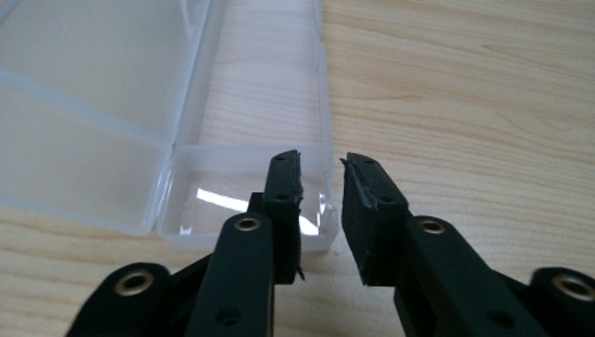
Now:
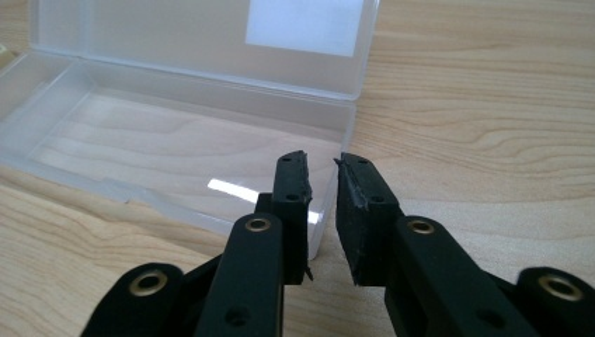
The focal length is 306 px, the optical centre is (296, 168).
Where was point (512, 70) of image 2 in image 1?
[420, 127]
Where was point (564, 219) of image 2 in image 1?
hidden
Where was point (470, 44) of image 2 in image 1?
[385, 93]
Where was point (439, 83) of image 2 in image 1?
[349, 136]
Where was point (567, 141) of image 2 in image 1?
[457, 208]
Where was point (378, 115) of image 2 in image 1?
hidden
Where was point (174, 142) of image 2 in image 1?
[58, 193]
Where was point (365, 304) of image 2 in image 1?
out of view
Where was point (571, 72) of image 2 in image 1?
[471, 132]
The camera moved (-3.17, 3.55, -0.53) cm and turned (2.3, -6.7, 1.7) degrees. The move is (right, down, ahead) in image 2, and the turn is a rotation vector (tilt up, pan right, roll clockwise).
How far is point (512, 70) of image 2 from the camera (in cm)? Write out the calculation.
Same point in image 1: (420, 127)
Lens distortion: small
Corrected for the turn = (420, 127) rotated by (-2.3, 6.7, -1.7) degrees = (462, 133)
Disparity in y = 133 - 70 = 63 px
Pixels from centre = 133 - 168 = -35 px
Depth = (focal length · move down - pixels from centre · move ahead) / disparity = (306 · 3.55 - (-35) · (-0.53)) / 63 = (1086.3 - 18.55) / 63 = 1067.75 / 63 = 16.9 cm
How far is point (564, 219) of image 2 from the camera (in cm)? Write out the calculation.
Same point in image 1: hidden, so can't triangulate
Estimated depth ≈ 12.3 cm
